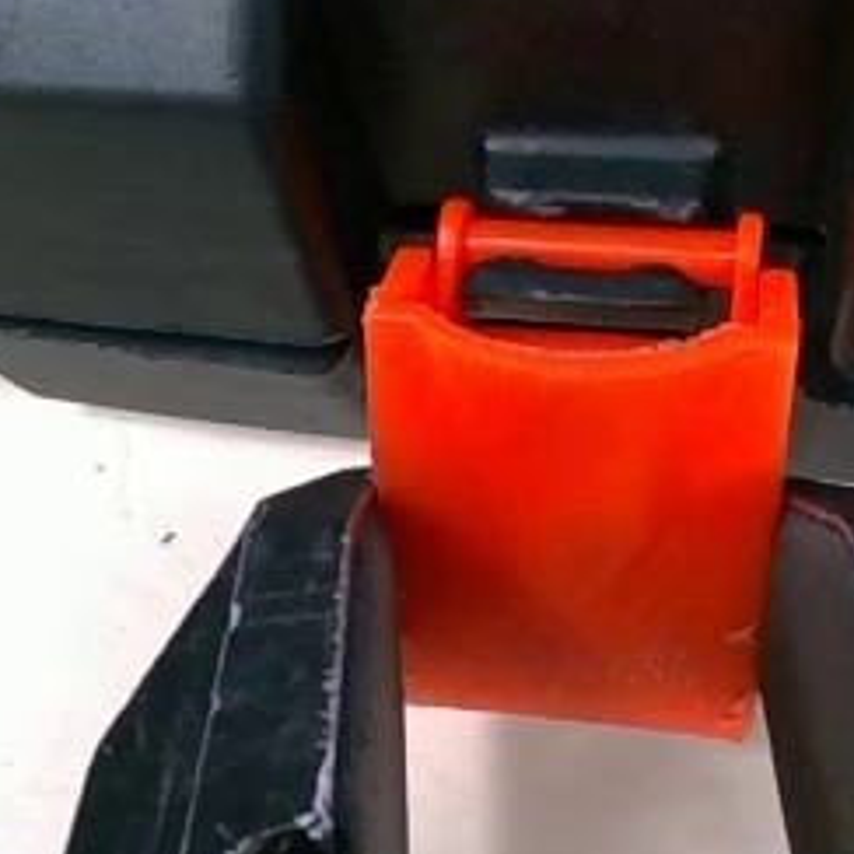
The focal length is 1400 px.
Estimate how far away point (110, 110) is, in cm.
7.9
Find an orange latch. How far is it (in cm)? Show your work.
Pixel: (579, 484)
Opposite edges: (377, 462), (783, 477)
Apparent size = √((783 − 377)² + (477 − 462)²) = 406 px
Physical size ≈ 2.8 cm
Depth = focal length × physical size / apparent size = 1400 × 2.8 / 406 = 9.7 cm
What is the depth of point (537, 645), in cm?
10.5
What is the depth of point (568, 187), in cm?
8.9
